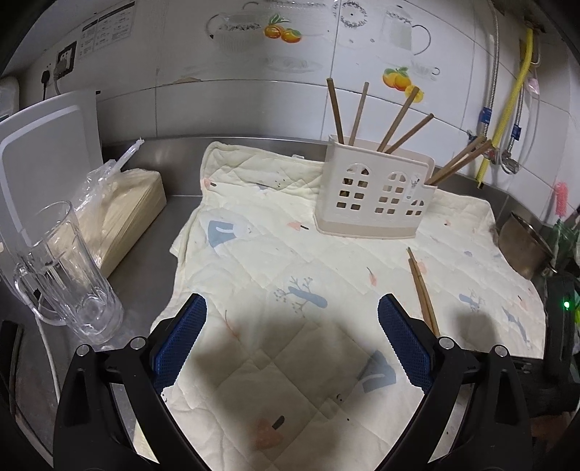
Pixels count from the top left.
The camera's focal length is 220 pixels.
Of point (222,162) and point (444,163), the one with the larger depth is point (444,163).
Checking point (217,205) against point (198,220), the farther from the camera turns out to be point (217,205).
From the viewpoint of this photo, point (181,132) is thirty-seven centimetres away.
The scene depth at point (269,174) is thirty-eight centimetres.
